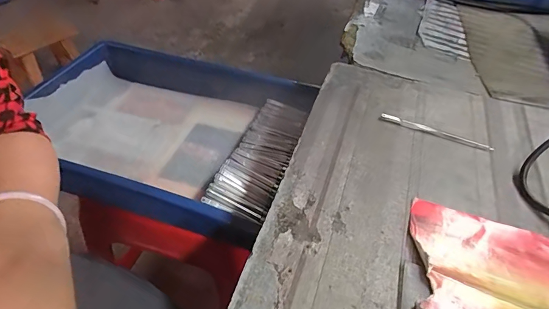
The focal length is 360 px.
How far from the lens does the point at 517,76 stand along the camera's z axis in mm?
448

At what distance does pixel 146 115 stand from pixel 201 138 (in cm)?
11.8

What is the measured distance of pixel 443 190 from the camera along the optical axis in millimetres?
311

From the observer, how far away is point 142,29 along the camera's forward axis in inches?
73.01

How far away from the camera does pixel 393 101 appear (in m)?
0.392

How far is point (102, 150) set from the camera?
560 millimetres

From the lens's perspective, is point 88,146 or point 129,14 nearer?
point 88,146

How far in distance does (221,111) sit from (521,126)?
0.425m

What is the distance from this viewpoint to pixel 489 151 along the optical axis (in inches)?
13.82

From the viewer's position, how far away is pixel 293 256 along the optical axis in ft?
0.849

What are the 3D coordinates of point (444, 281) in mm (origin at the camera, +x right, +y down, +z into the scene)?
(116, 87, 248)

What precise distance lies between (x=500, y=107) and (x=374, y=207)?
221mm

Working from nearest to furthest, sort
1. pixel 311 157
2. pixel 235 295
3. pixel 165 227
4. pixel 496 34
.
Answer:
1. pixel 235 295
2. pixel 311 157
3. pixel 165 227
4. pixel 496 34

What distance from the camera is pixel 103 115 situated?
23.61 inches

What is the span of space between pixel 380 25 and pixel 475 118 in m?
0.217

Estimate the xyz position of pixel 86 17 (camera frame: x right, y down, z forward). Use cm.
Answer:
(-100.5, -73.5, 194.0)

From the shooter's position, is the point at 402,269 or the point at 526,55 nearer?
the point at 402,269

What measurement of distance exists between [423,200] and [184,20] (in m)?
1.722

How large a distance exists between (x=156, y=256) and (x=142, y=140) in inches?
6.99

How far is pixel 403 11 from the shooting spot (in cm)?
56.2

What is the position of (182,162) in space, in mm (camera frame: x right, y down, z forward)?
(-136, 11, 538)

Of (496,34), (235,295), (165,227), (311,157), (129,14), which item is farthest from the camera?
(129,14)

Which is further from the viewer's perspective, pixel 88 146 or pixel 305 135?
pixel 88 146
